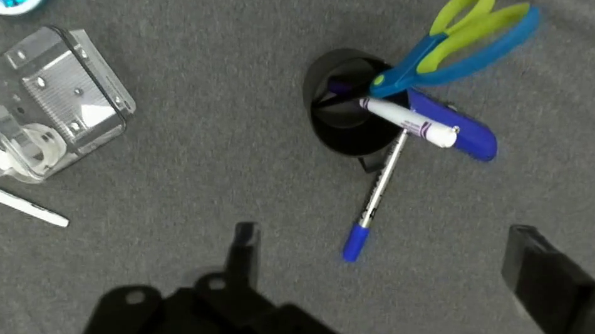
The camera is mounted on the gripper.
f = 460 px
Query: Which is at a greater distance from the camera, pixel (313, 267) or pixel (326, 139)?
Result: Pixel (313, 267).
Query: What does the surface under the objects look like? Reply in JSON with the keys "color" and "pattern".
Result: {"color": "grey", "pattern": "plain"}
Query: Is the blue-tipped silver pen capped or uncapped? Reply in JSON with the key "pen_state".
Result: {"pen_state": "capped"}
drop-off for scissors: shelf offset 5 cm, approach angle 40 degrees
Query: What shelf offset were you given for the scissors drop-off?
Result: 5 cm
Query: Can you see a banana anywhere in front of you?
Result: No, there's no banana.
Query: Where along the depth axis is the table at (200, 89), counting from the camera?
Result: 46.6 cm.
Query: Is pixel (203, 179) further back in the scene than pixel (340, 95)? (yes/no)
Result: Yes.
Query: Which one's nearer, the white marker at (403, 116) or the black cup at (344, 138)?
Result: The white marker.
